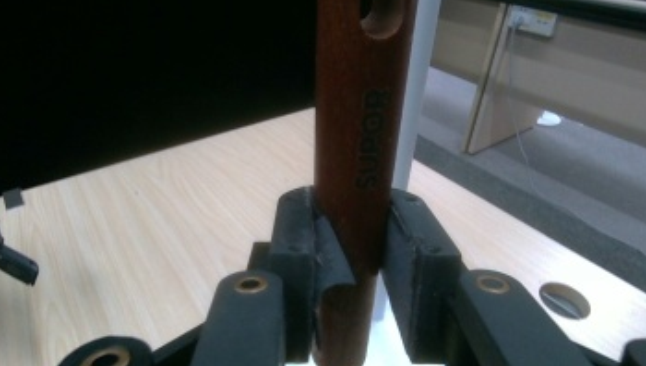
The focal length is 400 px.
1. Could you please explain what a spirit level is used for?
A spirit level is used to check whether a surface is perfectly horizontal or vertical.
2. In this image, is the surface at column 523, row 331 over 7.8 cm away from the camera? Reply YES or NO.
NO
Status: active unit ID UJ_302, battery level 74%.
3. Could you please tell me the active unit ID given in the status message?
The active unit ID is UJ_302.
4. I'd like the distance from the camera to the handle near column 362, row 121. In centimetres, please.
about 8.1 cm
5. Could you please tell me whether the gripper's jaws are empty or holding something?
Holding something
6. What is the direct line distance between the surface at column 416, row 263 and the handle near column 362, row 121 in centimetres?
about 3.0 cm
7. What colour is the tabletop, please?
The tabletop is a light, pale wood colour.
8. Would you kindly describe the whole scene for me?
A dark gripper is holding a reddish-brown wooden handle upright above a pale wood-grain table. Behind it there is a large black area on the left, and on the right a grey floor with a panel and a cable running down from a white socket unit.
